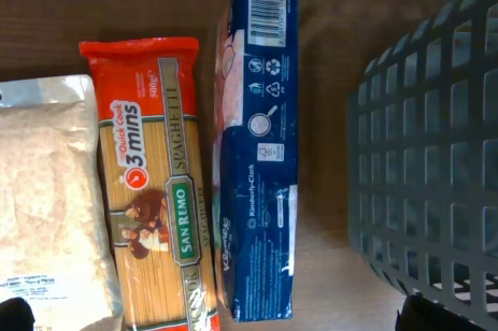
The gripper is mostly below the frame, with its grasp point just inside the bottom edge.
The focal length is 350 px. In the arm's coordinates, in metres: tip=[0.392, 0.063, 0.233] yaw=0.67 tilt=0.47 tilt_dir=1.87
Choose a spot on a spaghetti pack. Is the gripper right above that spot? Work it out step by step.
Spaghetti pack: at (141, 68)
Going straight down, the gripper lands at: (179, 227)
Error right in the picture ≈ -0.034 m
Error up in the picture ≈ 0.136 m
Picture right, in the arm's axes = (cos(yaw), sin(yaw)) = (cos(0.67), sin(0.67)) = (0.784, 0.621)
Picture up, in the arm's axes = (-sin(yaw), cos(yaw)) = (-0.621, 0.784)
Move = error right × picture right + error up × picture up = -0.034 × (0.784, 0.621) + 0.136 × (-0.621, 0.784) = (-0.111, 0.086) m
Goal = tip + move = (0.392, 0.063) + (-0.111, 0.086) = (0.281, 0.149) m
Distance to move = √((-0.111)² + 0.086²) = 0.140 m
Lined up (within 0.02 m)? 0.140 ≥ 0.02, so no
